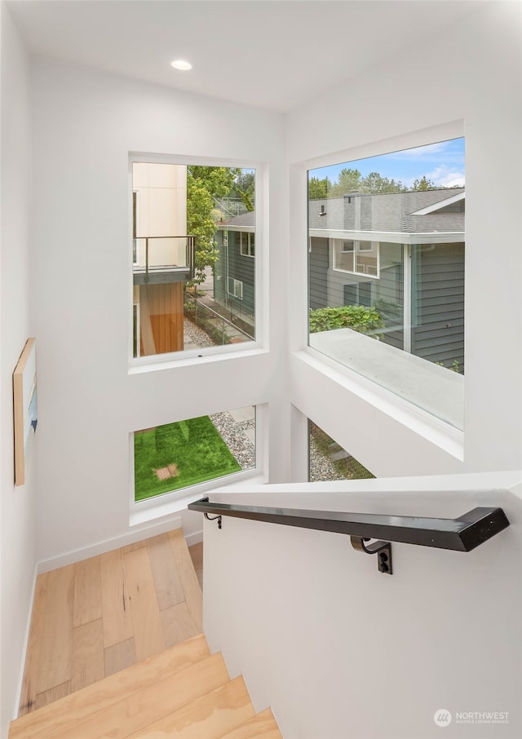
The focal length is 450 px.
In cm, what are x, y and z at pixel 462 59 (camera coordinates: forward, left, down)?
(195, -87, -134)

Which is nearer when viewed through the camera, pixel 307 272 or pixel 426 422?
pixel 426 422

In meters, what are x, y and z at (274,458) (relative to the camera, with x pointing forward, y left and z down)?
(4.07, -0.12, 0.81)

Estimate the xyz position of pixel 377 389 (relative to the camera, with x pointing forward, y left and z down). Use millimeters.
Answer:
(2988, -769, 132)

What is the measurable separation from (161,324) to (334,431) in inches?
61.6

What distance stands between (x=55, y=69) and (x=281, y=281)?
81.3 inches

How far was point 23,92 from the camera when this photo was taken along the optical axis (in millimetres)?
2361

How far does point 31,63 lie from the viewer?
2.62 m

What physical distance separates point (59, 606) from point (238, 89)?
3564 millimetres

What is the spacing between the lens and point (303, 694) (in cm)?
130

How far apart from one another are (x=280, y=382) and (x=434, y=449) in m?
1.81

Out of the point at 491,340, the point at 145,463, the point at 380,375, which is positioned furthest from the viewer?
the point at 145,463

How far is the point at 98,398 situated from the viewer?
3.19 meters

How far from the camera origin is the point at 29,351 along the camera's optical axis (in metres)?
2.45

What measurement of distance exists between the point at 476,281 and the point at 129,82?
2487 mm

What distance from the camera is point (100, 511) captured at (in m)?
3.33

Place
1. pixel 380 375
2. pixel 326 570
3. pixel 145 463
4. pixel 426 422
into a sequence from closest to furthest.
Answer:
pixel 326 570, pixel 426 422, pixel 380 375, pixel 145 463

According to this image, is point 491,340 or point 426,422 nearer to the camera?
point 491,340

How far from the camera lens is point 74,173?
9.35 feet

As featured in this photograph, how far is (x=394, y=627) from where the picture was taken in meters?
0.88

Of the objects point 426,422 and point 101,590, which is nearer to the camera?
point 426,422

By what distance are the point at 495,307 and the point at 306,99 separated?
83.8 inches

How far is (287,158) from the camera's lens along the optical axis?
11.7 ft
